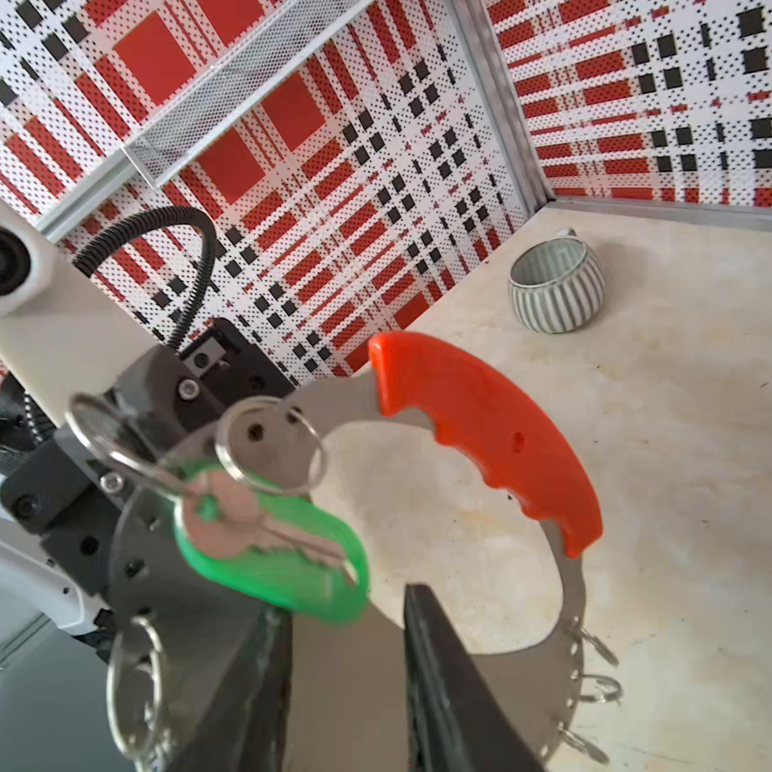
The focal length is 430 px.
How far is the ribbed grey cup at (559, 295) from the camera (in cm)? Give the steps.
True size: about 10.8 cm
Endpoints: (537, 245), (574, 328)
Size in pixels = sqrt((574 - 537)^2 + (328 - 245)^2) = 91 px
Depth = focal length * true size / size in pixels = 430 * 10.8 / 91 = 51.0 cm
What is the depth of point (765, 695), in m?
0.247
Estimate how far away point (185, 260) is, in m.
0.644
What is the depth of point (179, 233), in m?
0.627
